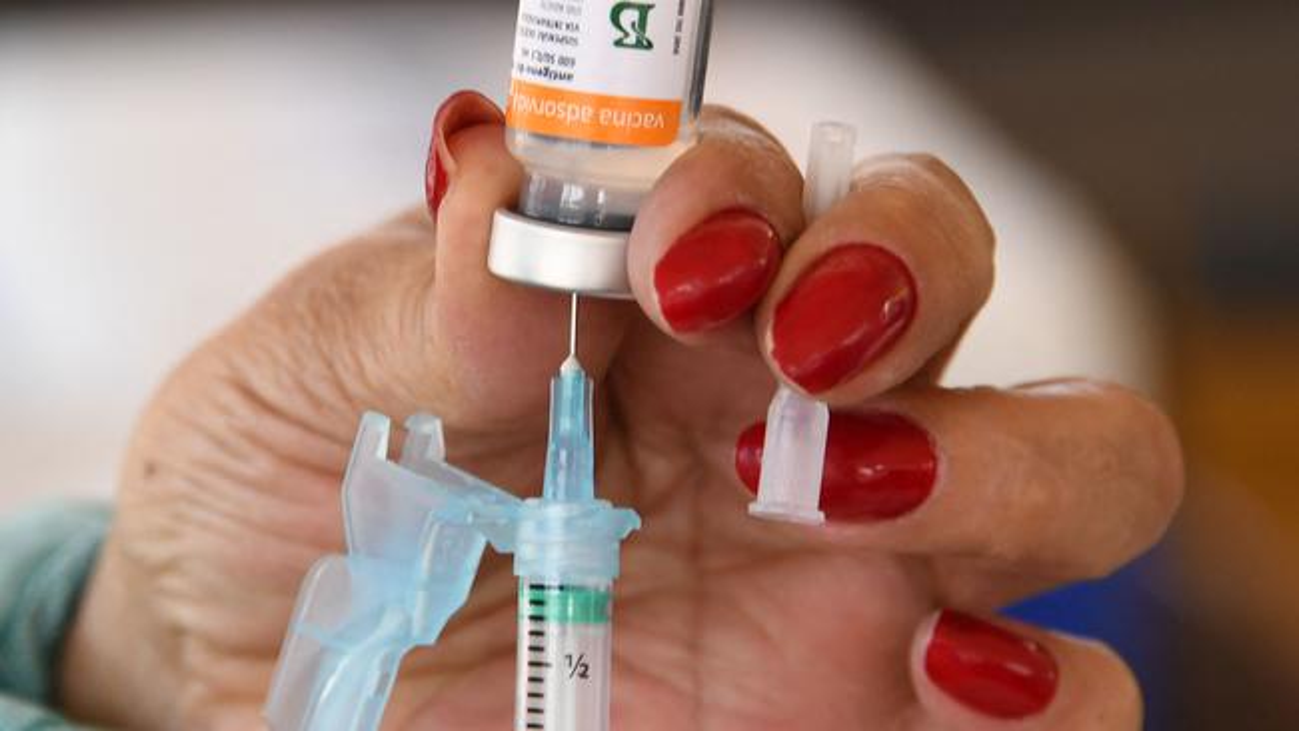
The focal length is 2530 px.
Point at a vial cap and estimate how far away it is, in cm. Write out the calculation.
Pixel: (560, 256)
Edge pixels: (492, 240), (626, 272)
Span in the image = sqrt((626 - 492)^2 + (272 - 240)^2) = 138 px
Physical span ≈ 1.3 cm
Depth = focal length * physical span / span in the image = 2530 * 1.3 / 138 = 23.8 cm
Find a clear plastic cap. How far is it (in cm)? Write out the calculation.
Pixel: (790, 406)
Edge pixels: (786, 518), (834, 122)
Span in the image = sqrt((834 - 786)^2 + (518 - 122)^2) = 399 px
Physical span ≈ 3.9 cm
Depth = focal length * physical span / span in the image = 2530 * 3.9 / 399 = 24.7 cm
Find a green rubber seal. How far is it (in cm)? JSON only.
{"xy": [566, 604], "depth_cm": 24.5}
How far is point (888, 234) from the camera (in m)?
0.244
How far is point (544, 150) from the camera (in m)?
0.244
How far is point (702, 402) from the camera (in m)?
0.290
